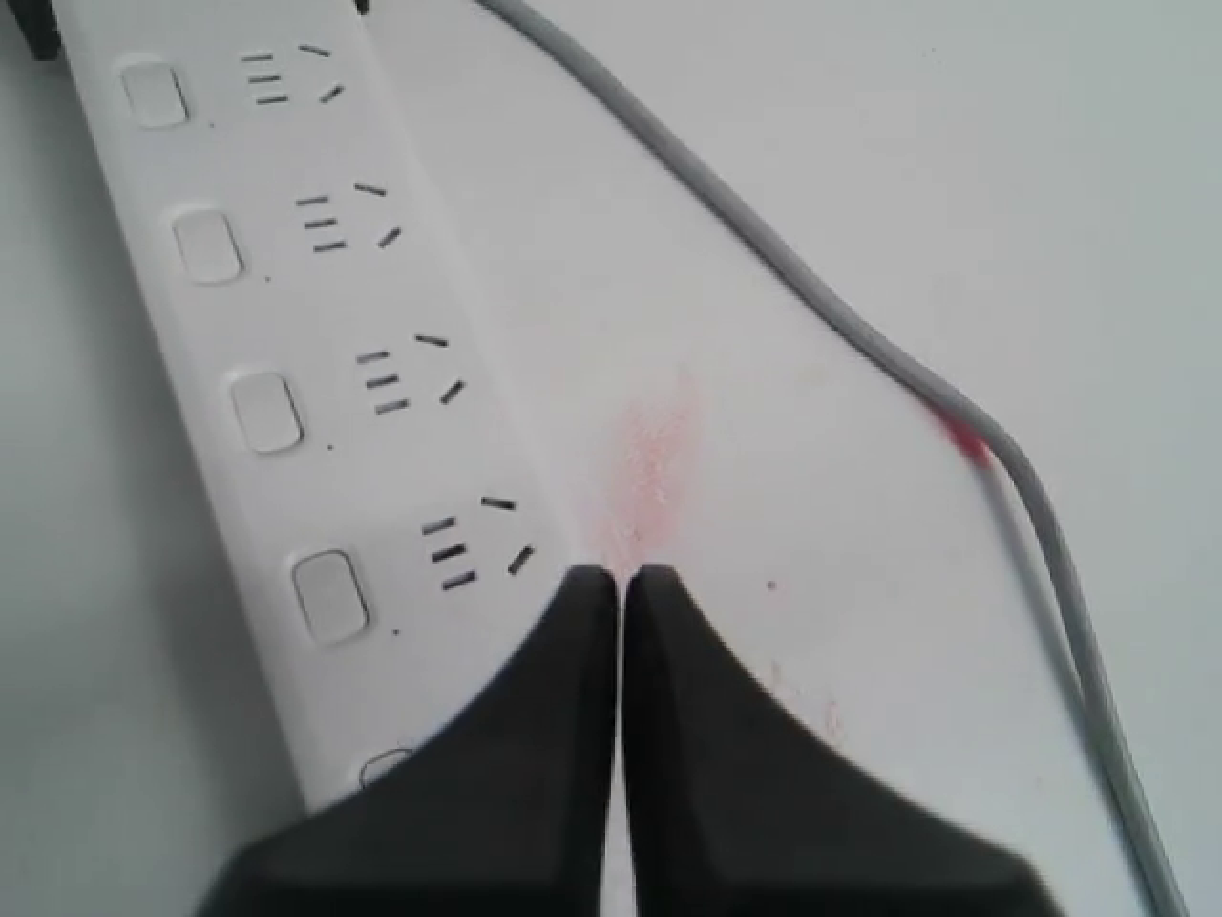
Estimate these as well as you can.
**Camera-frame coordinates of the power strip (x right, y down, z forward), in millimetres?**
[-45, 27, 200]

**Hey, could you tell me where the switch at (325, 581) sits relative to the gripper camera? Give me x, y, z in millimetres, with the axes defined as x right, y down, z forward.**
[-58, 33, 193]

